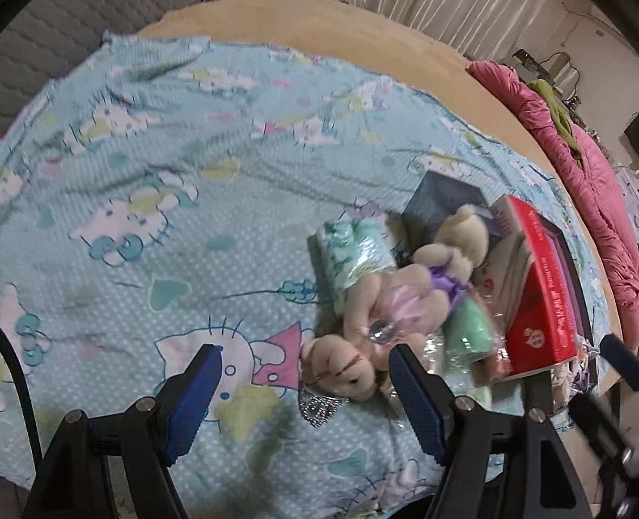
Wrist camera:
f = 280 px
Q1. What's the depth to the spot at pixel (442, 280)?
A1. 194 millimetres

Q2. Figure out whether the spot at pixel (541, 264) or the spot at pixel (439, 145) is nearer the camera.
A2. the spot at pixel (541, 264)

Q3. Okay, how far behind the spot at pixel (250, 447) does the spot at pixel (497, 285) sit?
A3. 92 millimetres

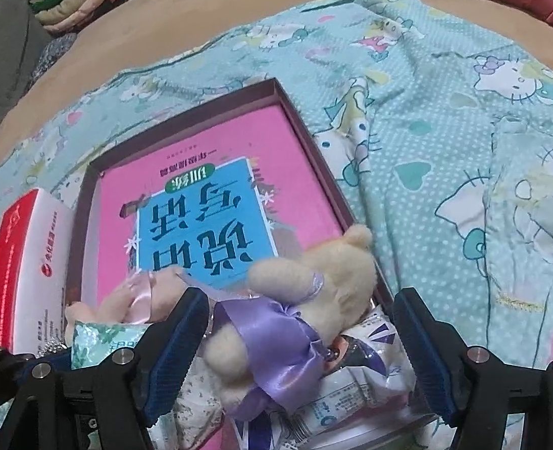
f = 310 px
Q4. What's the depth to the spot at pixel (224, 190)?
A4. 261 millimetres

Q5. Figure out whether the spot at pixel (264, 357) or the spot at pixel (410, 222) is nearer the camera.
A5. the spot at pixel (264, 357)

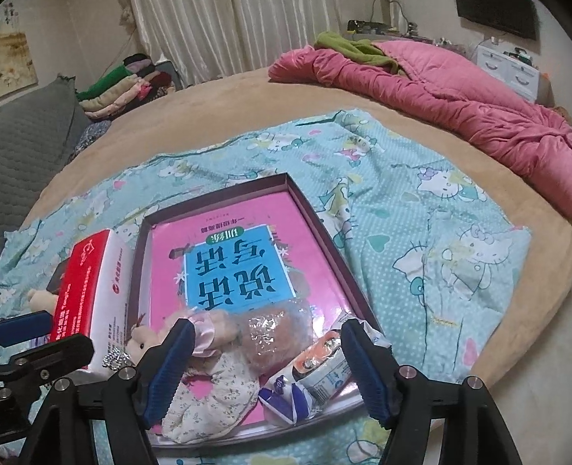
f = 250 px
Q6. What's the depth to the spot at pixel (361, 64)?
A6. 770 millimetres

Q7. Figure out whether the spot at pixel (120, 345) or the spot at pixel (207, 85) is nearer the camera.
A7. the spot at pixel (120, 345)

